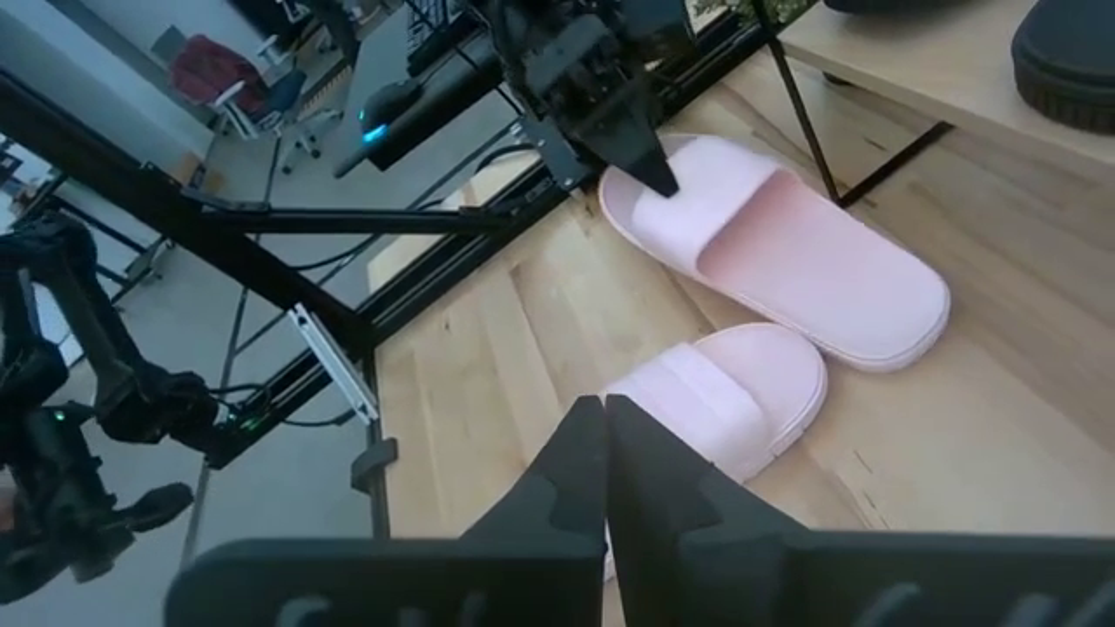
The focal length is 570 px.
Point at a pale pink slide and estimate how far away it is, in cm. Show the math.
Location: (734, 389)
Edges: (677, 347), (802, 431)
Apparent span = √((802 - 677)² + (431 - 347)²) = 151 px
Real span ≈ 9.3 cm
Depth = focal length × real span / apparent span = 570 × 9.3 / 151 = 35.1 cm
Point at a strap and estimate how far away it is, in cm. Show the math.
Location: (722, 173)
Edges: (651, 252), (738, 145)
Apparent span = √((738 - 651)² + (252 - 145)²) = 138 px
Real span ≈ 9.8 cm
Depth = focal length × real span / apparent span = 570 × 9.8 / 138 = 40.5 cm
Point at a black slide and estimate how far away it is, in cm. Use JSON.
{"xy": [1063, 49], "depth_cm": 20.4}
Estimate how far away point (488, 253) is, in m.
0.656
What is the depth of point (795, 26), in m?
0.332
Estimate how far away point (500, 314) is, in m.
0.591
